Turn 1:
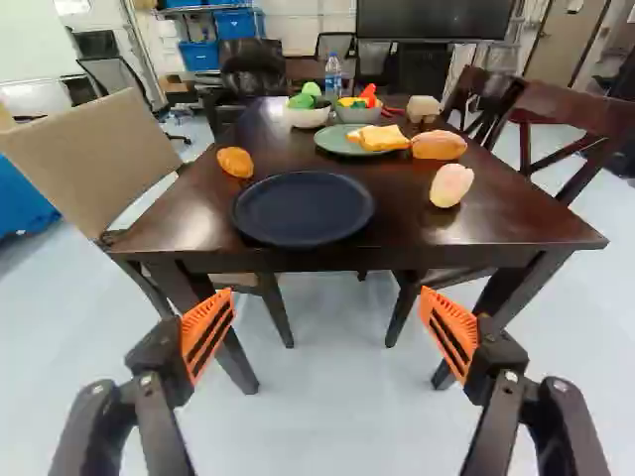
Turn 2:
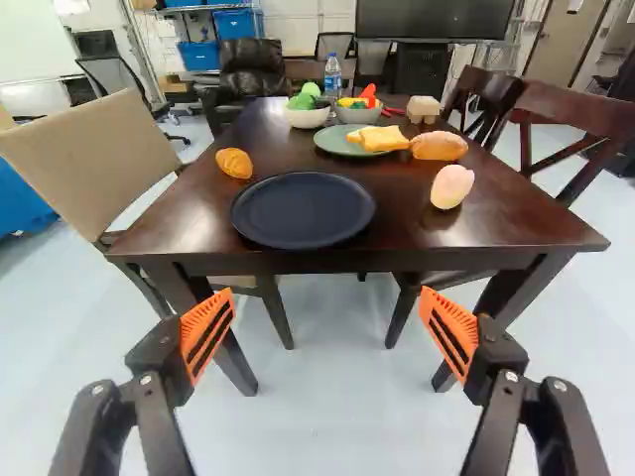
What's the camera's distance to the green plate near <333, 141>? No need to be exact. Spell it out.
sixty-nine centimetres
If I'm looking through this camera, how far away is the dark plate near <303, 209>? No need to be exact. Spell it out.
forty-two centimetres
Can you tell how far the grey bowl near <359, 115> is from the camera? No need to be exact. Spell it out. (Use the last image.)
seventy-six centimetres
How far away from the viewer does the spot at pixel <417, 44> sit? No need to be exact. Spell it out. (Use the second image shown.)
two hundred eighty-eight centimetres
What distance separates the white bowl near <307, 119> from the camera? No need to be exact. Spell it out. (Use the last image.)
seventy-six centimetres
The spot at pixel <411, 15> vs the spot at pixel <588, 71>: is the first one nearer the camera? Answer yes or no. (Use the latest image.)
yes
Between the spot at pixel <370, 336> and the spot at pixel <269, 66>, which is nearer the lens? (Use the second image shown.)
the spot at pixel <370, 336>
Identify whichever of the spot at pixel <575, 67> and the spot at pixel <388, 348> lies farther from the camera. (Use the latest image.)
the spot at pixel <575, 67>
